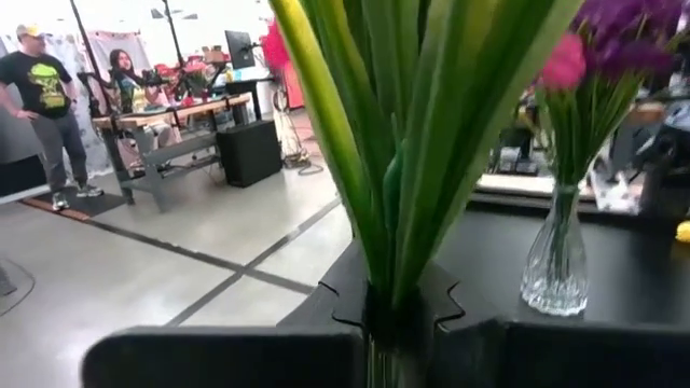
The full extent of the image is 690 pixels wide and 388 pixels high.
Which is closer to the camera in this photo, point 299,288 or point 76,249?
point 299,288

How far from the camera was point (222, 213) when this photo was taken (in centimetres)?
299.0

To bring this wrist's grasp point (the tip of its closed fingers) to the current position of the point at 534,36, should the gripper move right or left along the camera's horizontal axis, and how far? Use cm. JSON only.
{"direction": "right", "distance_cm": 2.3}

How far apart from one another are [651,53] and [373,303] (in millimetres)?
321

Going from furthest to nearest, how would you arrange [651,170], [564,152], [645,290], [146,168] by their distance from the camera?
[146,168]
[651,170]
[645,290]
[564,152]

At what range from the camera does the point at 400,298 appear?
76 mm

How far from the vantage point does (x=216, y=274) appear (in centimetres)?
213.2

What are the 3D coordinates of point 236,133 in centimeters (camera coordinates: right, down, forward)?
(-105.4, -60.7, 332.7)

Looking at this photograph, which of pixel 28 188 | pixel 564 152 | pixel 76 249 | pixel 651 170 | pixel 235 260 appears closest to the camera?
pixel 564 152

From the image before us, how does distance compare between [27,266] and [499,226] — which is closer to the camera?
[499,226]

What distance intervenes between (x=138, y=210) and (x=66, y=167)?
0.944m

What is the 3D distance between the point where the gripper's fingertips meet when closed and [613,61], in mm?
284

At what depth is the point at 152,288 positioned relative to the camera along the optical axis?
2.066 metres

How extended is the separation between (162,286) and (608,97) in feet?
7.588

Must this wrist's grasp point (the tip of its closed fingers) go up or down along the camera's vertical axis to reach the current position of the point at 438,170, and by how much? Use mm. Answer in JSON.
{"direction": "up", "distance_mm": 24}

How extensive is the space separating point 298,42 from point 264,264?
2.218m

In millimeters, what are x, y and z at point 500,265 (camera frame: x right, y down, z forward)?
(213, 95, 482)

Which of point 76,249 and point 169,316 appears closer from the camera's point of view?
point 169,316

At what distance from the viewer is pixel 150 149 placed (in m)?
3.140

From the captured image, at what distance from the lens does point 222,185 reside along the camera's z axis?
3.649 metres

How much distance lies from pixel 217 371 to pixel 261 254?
2.356 m

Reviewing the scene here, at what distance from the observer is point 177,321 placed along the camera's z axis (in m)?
1.765

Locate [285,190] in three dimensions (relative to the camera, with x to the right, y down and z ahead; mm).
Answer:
(-596, -63, 3365)

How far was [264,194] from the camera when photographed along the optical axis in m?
3.297

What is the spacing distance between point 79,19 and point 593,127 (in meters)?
4.217

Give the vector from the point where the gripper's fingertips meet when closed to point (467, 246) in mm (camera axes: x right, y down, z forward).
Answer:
(175, 57, 428)

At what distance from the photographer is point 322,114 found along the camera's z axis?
73 mm
